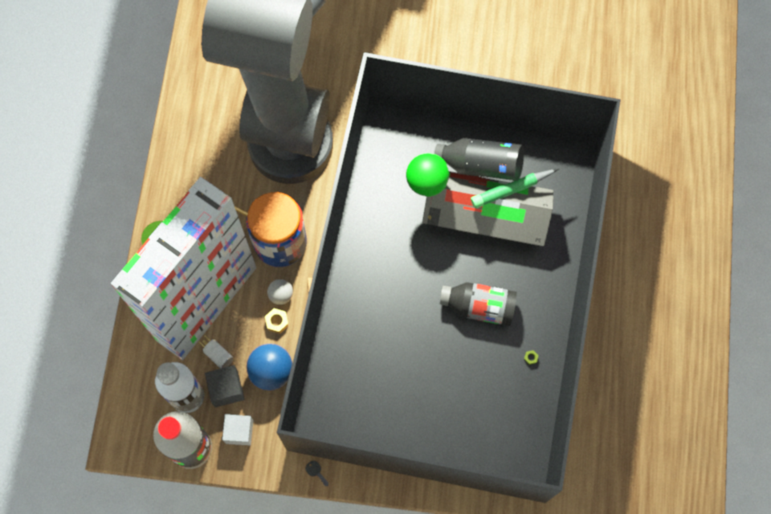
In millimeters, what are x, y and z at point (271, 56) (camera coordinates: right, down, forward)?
(-144, -251, 1413)

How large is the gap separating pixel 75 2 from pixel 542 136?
1.474 meters

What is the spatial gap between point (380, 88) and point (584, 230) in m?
0.405

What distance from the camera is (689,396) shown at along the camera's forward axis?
1.747 meters

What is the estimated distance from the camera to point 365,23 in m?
1.950

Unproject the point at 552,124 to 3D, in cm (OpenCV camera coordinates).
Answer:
(27.1, -21.6, 183.4)

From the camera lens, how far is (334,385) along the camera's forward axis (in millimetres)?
1750

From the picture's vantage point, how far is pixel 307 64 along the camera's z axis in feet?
6.318

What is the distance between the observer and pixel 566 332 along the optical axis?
1776 mm

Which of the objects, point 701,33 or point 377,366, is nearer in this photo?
point 377,366

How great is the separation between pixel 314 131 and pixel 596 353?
560 millimetres

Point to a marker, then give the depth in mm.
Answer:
[509,188], 1739 mm

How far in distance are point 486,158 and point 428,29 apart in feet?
1.120

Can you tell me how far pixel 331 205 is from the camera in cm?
166.4

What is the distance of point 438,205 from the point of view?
69.49 inches

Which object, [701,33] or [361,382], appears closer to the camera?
[361,382]

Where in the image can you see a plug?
[217,353]

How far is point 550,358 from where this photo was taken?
69.41 inches

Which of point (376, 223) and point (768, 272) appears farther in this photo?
point (768, 272)
